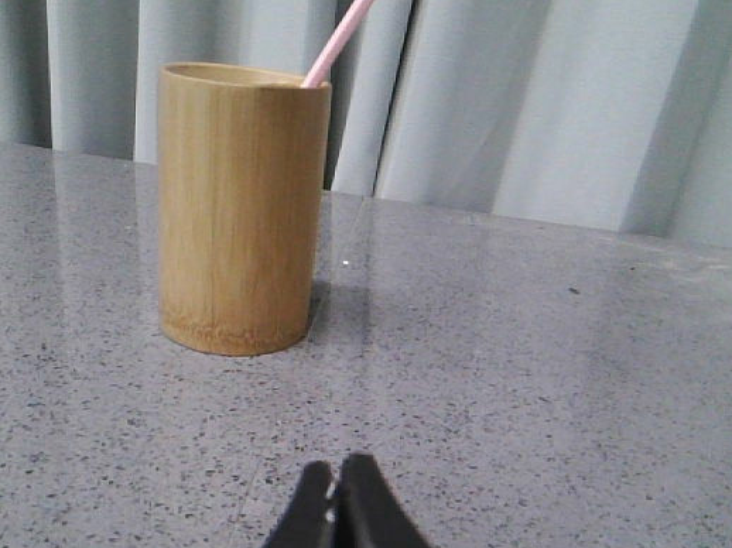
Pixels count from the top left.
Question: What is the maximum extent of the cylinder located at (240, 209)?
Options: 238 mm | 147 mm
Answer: 147 mm

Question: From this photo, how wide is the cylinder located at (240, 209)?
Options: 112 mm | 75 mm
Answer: 75 mm

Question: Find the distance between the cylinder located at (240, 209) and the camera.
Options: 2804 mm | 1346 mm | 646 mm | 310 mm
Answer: 310 mm

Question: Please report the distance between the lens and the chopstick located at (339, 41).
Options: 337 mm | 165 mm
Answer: 337 mm

